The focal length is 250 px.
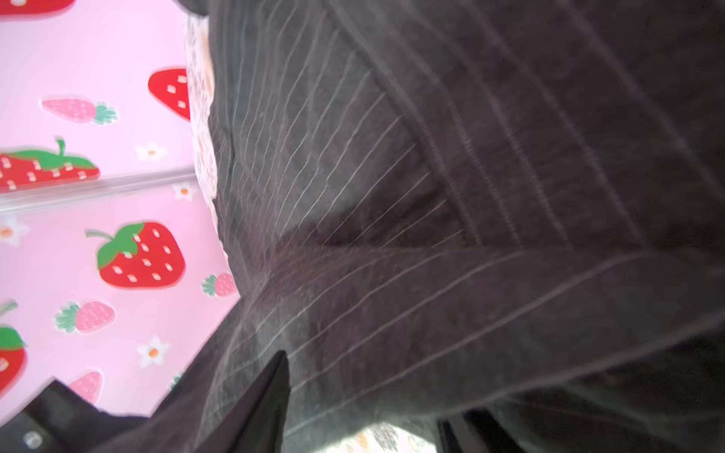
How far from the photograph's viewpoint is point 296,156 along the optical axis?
0.16 meters

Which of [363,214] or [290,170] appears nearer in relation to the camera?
[363,214]

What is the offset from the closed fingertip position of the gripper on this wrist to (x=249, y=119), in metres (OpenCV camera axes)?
(-0.091, -0.130, 0.119)

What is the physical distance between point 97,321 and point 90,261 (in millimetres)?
133

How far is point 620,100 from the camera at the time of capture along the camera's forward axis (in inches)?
1.82

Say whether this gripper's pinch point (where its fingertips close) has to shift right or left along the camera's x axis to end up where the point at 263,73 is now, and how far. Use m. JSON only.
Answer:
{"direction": "left", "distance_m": 0.063}

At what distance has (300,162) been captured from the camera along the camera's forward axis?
15.9 centimetres

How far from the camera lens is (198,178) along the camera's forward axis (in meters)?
0.68

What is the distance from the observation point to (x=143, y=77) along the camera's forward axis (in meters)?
0.46

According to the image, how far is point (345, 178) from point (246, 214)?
10.18 inches

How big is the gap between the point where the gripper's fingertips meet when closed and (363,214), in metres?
0.06

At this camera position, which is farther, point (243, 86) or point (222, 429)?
point (243, 86)

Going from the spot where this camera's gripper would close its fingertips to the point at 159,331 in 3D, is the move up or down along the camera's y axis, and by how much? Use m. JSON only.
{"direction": "down", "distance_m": 0.205}

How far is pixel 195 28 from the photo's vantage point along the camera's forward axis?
1.019ft

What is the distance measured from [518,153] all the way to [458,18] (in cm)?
3.6

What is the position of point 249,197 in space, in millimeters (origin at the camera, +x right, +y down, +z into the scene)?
(-127, -25, 297)

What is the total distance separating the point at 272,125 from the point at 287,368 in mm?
148

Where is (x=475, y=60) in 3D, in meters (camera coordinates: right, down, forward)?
(0.030, -0.038, 0.064)

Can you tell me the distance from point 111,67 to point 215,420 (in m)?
0.56

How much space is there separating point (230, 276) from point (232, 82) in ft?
2.08

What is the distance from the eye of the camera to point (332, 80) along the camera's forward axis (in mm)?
113

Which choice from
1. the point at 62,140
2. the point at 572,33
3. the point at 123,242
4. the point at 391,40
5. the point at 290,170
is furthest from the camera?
the point at 123,242

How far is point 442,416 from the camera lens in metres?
0.06

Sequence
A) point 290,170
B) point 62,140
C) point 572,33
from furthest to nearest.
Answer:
point 62,140 → point 290,170 → point 572,33

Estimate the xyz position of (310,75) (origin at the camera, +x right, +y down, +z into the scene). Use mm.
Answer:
(-24, -67, 126)

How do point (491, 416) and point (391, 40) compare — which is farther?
point (391, 40)

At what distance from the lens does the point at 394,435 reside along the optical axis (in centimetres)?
17.6
